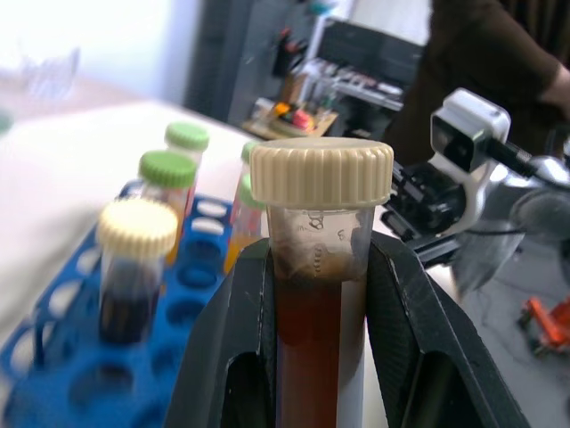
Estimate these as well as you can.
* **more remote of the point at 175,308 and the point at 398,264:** point at 175,308
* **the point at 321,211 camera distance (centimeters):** 7.4
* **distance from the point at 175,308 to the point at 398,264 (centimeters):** 18.0
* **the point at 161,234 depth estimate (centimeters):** 16.4
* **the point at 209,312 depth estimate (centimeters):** 6.8
